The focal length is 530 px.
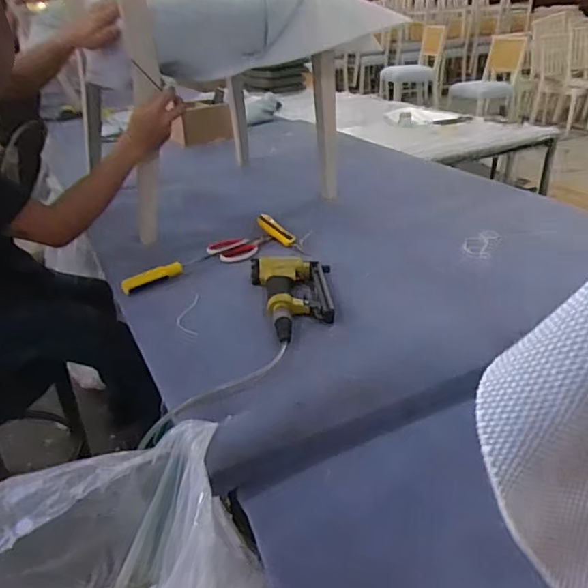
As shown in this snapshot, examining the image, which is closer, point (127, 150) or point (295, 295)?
point (295, 295)

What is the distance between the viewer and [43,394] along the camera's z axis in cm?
140.6

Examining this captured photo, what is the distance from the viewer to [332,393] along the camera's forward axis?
68.9 cm

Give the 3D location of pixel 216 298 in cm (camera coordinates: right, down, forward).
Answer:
(-13.8, 0.8, 94.0)

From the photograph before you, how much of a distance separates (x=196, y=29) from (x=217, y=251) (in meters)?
0.465

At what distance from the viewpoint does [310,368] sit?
0.732m

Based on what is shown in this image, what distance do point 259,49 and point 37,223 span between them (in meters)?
0.609

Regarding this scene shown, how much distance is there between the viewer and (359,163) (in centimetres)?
166.1

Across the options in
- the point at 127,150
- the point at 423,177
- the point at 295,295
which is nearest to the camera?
the point at 295,295

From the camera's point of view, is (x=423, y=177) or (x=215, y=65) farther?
(x=423, y=177)

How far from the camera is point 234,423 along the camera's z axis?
65.7 cm

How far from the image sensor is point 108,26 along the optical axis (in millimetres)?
1031

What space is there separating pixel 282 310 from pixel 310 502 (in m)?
0.324

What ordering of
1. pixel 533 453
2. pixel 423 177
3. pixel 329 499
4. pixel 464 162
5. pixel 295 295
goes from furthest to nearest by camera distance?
pixel 464 162
pixel 423 177
pixel 295 295
pixel 329 499
pixel 533 453

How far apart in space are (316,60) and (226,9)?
0.251 meters

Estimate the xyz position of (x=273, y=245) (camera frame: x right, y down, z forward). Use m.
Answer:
(-0.043, -0.102, 1.120)

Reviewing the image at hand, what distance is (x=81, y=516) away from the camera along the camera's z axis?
2.690 ft

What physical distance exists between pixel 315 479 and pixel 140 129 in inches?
28.98

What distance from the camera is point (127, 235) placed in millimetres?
1168

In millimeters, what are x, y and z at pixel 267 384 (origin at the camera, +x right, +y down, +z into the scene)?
(-35, 121, 705)

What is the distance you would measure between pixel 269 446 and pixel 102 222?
70.3 centimetres

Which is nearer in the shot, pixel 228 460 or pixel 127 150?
pixel 228 460

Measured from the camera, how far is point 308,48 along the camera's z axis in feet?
4.031
